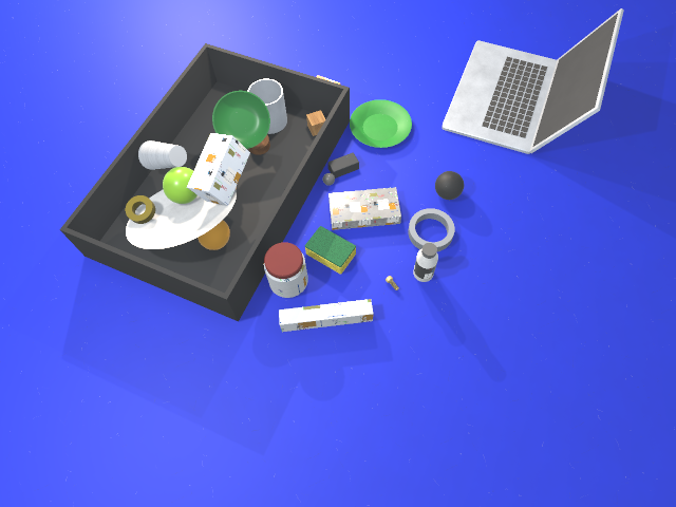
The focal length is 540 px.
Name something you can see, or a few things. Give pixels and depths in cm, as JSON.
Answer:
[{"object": "box", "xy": [364, 208], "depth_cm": 123.6}, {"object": "plate", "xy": [175, 222], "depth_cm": 119.3}, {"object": "cup", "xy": [161, 155], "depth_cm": 120.5}]

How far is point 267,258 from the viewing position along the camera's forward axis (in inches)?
43.24

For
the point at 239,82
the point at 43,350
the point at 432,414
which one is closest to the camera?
the point at 432,414

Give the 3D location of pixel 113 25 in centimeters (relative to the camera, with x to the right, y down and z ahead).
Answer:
(-66.3, -67.2, 159.5)

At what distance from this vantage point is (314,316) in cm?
110.4

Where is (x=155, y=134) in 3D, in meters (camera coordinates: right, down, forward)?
(-0.439, -0.287, 1.302)

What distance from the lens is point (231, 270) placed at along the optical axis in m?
1.20

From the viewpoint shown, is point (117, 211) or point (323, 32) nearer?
point (117, 211)

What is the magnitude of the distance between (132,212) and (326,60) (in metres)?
0.69

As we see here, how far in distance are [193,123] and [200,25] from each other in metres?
0.38

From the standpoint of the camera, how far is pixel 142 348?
1.13 meters

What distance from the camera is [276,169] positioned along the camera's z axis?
1.33m

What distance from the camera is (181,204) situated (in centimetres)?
124.6

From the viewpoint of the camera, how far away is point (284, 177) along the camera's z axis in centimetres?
131.8

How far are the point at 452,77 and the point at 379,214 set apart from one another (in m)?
0.51

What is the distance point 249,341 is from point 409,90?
79.3 centimetres

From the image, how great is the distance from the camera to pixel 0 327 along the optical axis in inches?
45.46

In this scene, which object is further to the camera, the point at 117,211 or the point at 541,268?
the point at 117,211
